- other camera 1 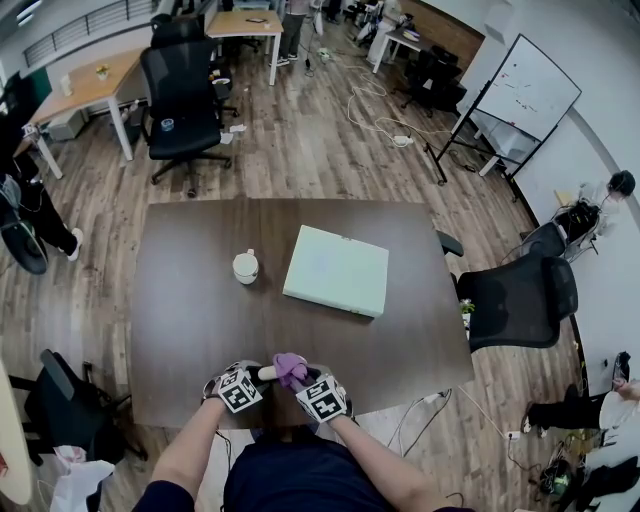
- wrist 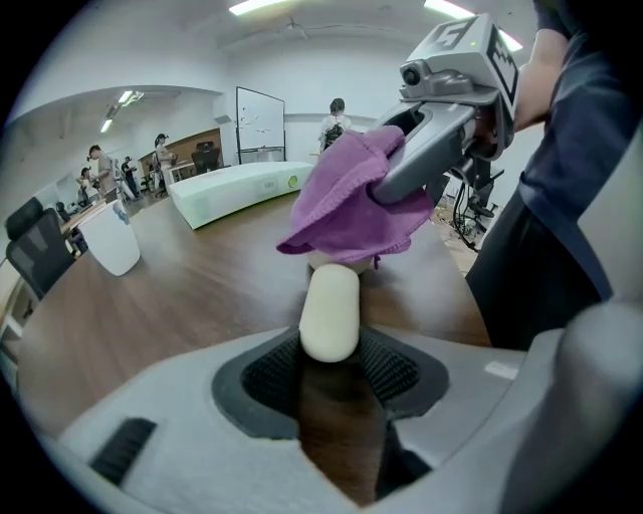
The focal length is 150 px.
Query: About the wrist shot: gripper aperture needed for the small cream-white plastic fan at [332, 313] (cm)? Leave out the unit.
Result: 4.0
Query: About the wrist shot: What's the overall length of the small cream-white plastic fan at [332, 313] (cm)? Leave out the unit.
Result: 6.7
